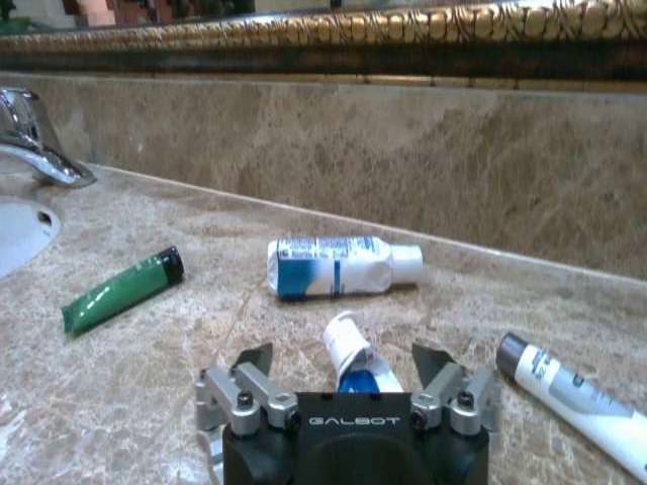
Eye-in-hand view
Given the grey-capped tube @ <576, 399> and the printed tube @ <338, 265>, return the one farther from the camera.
the printed tube
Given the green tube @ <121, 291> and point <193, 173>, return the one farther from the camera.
point <193, 173>
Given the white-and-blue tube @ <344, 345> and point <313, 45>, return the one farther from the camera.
point <313, 45>
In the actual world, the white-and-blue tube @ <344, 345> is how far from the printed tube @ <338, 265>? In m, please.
0.079m
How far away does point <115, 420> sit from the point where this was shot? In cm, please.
21.5cm
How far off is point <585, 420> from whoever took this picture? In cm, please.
18.9cm
